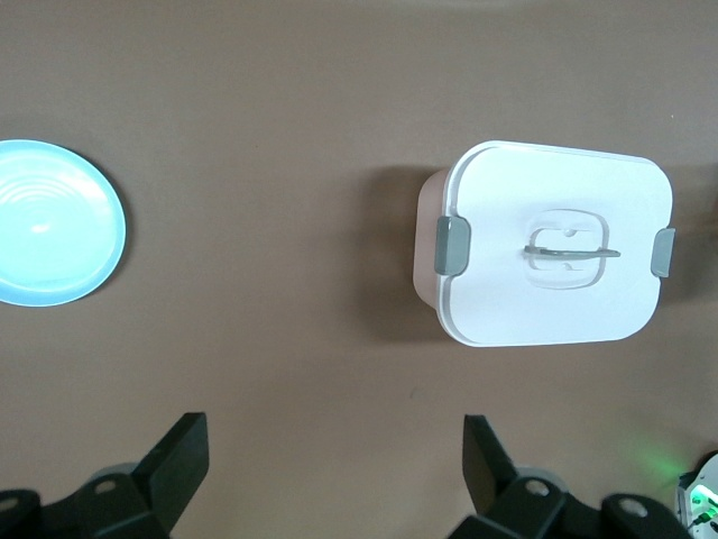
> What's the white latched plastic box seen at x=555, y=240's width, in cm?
Approximately 24 centimetres
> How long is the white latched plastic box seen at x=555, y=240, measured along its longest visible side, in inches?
Approximately 13 inches
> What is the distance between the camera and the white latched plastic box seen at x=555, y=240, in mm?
Approximately 519 millimetres
